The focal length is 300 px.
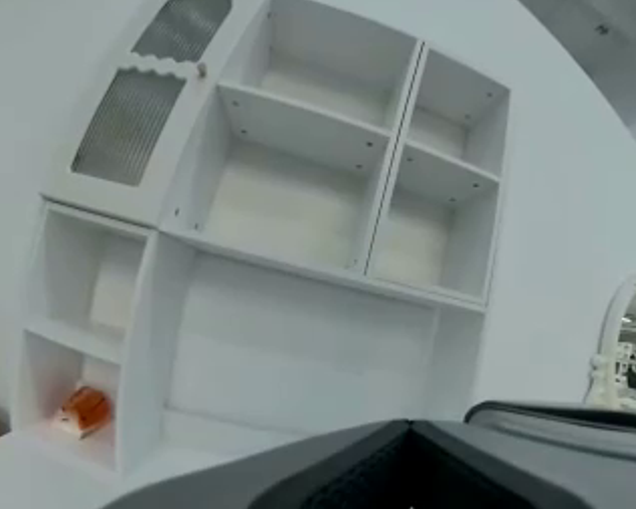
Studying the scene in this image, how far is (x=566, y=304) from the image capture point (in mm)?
808

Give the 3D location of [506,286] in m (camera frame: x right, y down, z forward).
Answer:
(0.564, 0.096, 0.797)

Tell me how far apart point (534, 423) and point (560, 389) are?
1.10m

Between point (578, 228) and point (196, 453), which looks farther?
point (578, 228)

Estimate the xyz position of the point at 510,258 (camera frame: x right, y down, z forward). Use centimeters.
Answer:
(58.5, 0.8, 80.9)

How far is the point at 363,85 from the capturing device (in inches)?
33.24

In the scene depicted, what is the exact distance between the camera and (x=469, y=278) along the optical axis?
0.64 metres

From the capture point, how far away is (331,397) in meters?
0.75

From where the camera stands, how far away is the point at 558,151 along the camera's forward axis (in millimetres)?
877

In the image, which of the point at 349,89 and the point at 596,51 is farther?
the point at 596,51

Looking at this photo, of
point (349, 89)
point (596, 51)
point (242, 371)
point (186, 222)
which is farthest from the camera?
point (596, 51)

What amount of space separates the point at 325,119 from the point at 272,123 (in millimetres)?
142

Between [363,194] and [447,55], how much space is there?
41.6cm

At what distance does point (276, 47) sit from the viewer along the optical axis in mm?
812

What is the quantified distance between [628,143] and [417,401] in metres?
1.58

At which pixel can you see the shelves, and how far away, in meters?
(300, 178), 0.805 meters

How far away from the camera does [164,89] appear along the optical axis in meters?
0.58

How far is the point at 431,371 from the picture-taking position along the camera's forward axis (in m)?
0.74
